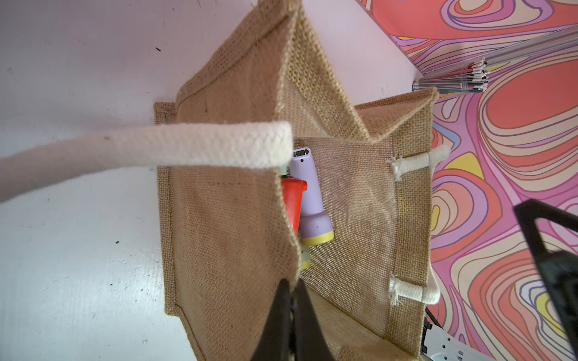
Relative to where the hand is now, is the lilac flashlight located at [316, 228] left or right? right
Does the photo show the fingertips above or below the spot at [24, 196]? below
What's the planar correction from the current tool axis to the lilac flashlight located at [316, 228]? right 3.6 centimetres, down 8.9 centimetres
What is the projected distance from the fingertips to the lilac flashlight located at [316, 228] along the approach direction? 14.6 centimetres
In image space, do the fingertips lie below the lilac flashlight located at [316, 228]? yes
